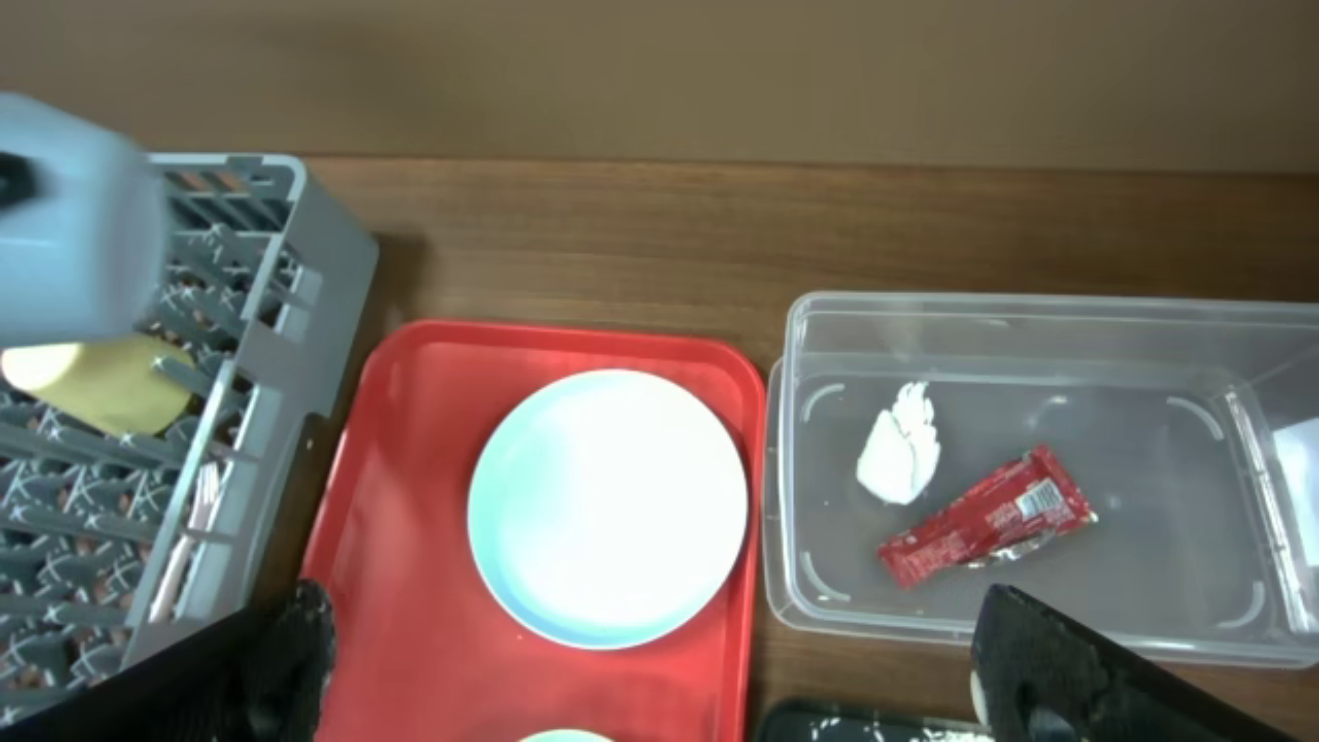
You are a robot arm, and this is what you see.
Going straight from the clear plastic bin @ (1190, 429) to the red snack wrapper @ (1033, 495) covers 126 mm.
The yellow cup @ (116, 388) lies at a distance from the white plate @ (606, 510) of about 325 mm.
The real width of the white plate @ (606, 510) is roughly 186 mm.
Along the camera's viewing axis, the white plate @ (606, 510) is 455 mm out.
